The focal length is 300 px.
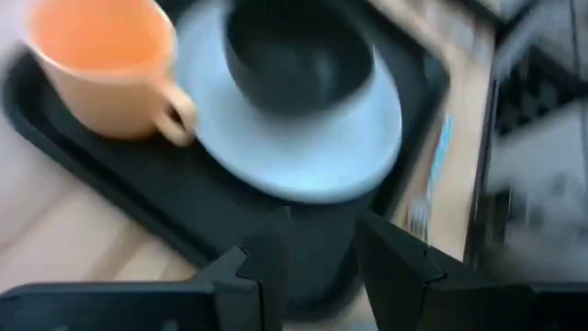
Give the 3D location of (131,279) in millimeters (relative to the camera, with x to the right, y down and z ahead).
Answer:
(-132, 88, 236)

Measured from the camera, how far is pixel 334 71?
319mm

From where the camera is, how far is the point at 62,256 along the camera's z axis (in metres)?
0.226

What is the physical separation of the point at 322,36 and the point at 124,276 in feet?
0.985

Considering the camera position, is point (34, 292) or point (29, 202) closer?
point (34, 292)

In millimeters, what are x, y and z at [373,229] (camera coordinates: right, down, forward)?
(22, 18, 86)

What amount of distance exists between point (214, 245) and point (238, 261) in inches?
8.71

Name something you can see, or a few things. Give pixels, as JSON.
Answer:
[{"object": "cup", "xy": [110, 65]}]

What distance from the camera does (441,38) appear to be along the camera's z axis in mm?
503

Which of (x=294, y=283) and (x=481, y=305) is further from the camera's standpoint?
(x=294, y=283)

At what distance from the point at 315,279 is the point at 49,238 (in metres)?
0.220

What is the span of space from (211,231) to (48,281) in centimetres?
12.2

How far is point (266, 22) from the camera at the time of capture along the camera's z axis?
0.319 meters

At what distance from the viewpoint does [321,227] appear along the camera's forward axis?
311 mm

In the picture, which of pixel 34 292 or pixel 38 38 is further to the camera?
pixel 38 38

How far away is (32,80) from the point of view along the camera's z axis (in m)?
0.262

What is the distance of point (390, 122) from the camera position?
35.4 centimetres

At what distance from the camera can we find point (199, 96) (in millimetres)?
295
